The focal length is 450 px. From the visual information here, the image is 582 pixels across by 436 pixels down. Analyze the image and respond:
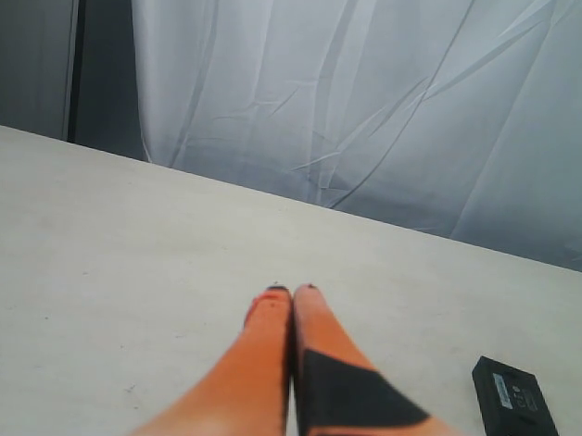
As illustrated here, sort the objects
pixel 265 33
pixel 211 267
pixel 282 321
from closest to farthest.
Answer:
pixel 282 321
pixel 211 267
pixel 265 33

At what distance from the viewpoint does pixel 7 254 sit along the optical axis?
1.364 ft

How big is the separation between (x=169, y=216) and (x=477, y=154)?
515 mm

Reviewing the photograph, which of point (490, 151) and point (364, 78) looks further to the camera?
point (490, 151)

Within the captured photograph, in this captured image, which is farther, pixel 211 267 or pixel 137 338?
pixel 211 267

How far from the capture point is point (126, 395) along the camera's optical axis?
32.5cm

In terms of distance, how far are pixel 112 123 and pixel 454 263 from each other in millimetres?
690

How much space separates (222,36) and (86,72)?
0.363 meters

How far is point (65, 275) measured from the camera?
412 millimetres

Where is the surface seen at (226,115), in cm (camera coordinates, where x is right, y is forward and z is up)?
(-10.2, 71.8, 16.4)

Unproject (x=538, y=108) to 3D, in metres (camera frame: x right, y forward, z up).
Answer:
(0.393, 0.725, 0.174)

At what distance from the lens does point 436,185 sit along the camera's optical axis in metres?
0.790

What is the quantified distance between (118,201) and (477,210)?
599 mm

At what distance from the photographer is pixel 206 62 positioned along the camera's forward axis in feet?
2.226

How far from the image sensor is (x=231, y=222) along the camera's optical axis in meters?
0.585

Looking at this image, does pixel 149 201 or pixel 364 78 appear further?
pixel 364 78

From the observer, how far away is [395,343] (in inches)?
18.22

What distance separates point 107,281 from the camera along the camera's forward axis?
0.420 m

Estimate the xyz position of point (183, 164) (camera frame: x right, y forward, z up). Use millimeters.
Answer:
(-177, 749, 89)

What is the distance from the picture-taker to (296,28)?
660mm

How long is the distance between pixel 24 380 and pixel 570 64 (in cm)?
78.8

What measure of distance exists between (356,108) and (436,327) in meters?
0.367

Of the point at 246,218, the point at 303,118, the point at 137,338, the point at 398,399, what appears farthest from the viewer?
the point at 303,118
